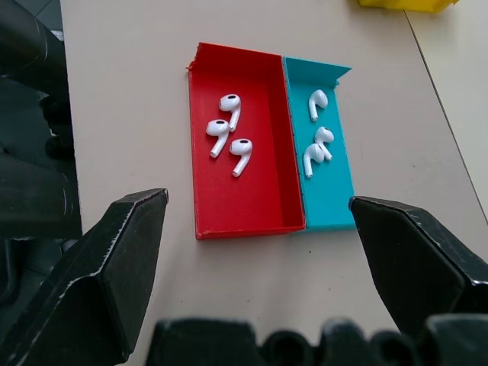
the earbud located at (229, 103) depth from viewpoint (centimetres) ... 24.4
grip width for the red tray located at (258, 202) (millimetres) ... 79
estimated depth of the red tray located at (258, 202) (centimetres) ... 23.8
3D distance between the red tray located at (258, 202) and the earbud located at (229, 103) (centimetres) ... 8.3
